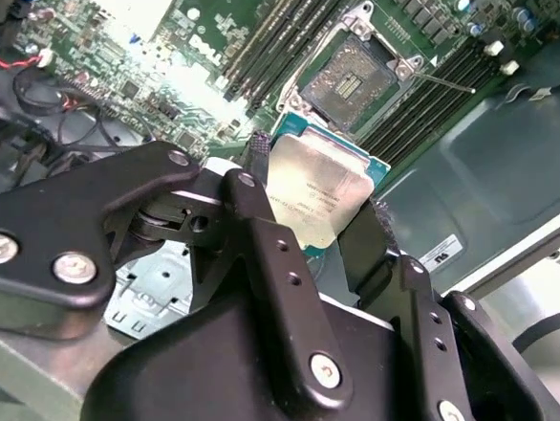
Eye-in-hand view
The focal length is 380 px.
[request] Along the viewing direction, how far away is the spot at pixel column 464, row 238?
[A] 79 millimeters [B] 416 millimeters [C] 239 millimeters [D] 137 millimeters
[reply] C
[request] From the camera, how far is the spot at pixel column 279, row 383?
[A] 60 millimeters [B] 131 millimeters
[reply] A
[request] Compute the depth of the spot at pixel column 331, row 272 in camera coordinates.
[A] 735 millimeters [B] 343 millimeters
[reply] B
[request] distance from camera to the spot at pixel column 258, row 352?
[A] 37 millimeters [B] 67 millimeters
[reply] B
[request] How far is the spot at pixel column 117, row 46 from me, looking through this camera?
[A] 286 millimeters [B] 149 millimeters [C] 550 millimeters
[reply] A
